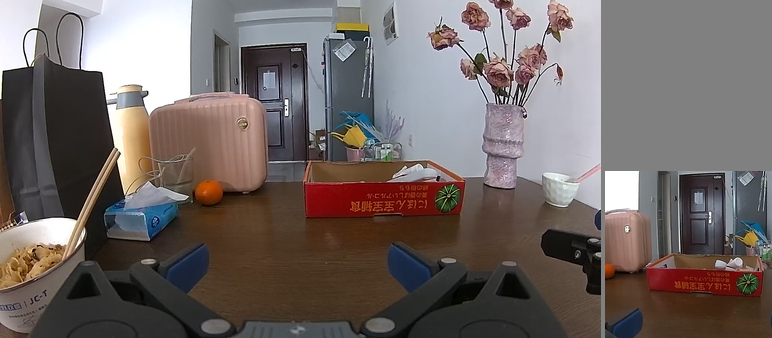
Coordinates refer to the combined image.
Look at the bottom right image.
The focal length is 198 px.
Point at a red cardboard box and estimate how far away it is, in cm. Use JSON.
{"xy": [704, 284], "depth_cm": 51.6}
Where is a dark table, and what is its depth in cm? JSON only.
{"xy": [707, 305], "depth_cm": 45.5}
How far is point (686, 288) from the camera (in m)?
0.529
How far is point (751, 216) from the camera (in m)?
3.077
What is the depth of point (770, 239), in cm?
265.1
